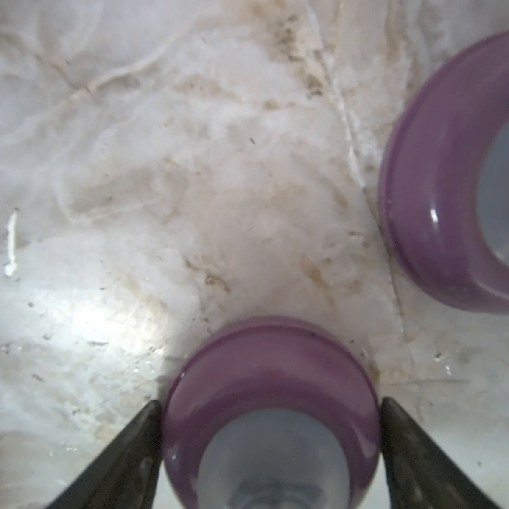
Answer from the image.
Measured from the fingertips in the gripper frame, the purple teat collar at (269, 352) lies 0 cm left, 3 cm up and 0 cm back.
